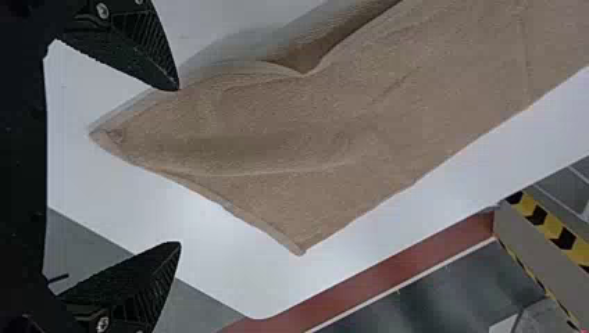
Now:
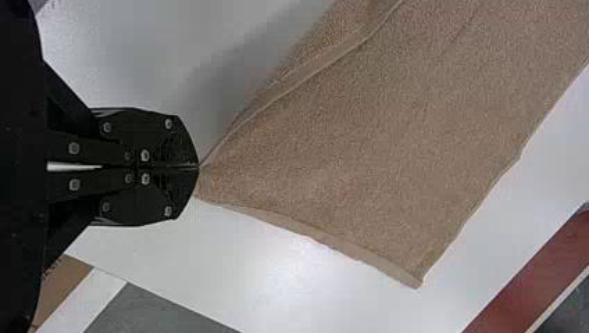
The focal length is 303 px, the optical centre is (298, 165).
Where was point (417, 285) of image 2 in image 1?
[300, 254]
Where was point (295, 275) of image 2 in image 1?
[199, 226]
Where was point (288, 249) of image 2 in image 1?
[198, 206]
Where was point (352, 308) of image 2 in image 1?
[242, 258]
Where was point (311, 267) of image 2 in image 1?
[215, 223]
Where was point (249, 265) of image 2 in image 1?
[160, 211]
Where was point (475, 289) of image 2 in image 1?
[348, 265]
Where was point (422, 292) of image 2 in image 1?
[305, 259]
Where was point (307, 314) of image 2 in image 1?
[203, 255]
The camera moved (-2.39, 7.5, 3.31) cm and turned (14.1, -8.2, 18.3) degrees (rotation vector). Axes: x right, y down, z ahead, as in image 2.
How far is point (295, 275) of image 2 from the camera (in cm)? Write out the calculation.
In image 1: (199, 226)
Lens distortion: small
Without the rotation = (199, 226) rotated by (-14.1, 8.2, -18.3) degrees = (275, 329)
Parallax in y = 329 − 275 = 54 px
Pixels from centre = 329 − 165 = 164 px
Depth = (focal length × move down − pixels from centre × move ahead) / parallax = (303 × 7.5 − 164 × 3.31) / 54 = (2272.5 − 542.84) / 54 = 1729.66 / 54 = 32.0 cm
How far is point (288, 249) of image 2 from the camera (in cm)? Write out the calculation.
In image 1: (198, 206)
Lens distortion: small
Without the rotation = (198, 206) rotated by (-14.1, 8.2, -18.3) degrees = (269, 307)
Parallax in y = 307 − 249 = 58 px
Pixels from centre = 307 − 165 = 142 px
Depth = (focal length × move down − pixels from centre × move ahead) / parallax = (303 × 7.5 − 142 × 3.31) / 58 = (2272.5 − 470.02) / 58 = 1802.48 / 58 = 31.1 cm
